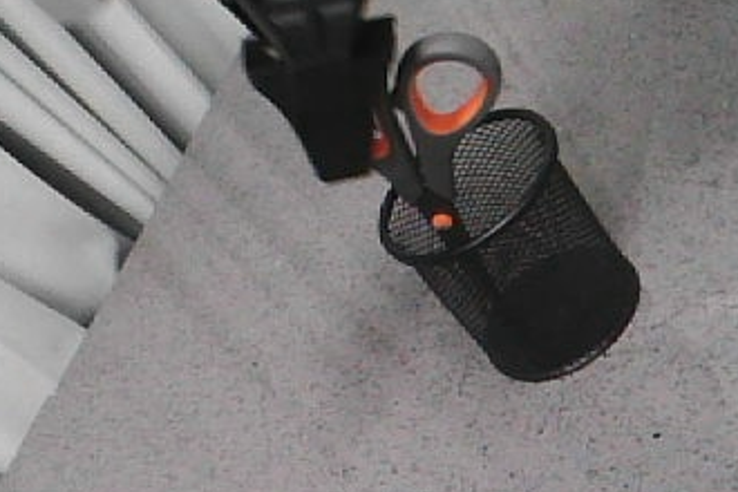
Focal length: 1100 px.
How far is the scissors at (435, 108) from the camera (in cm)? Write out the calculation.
True span: about 7.5 cm
Endpoints: (412, 202), (454, 32)
Span in the image = sqrt((454 - 412)^2 + (202 - 32)^2) = 175 px
Distance from the camera = focal length * true span / span in the image = 1100 * 7.5 / 175 = 47.1 cm
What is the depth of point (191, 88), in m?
0.96
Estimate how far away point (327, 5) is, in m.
0.36
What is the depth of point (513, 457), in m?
0.50
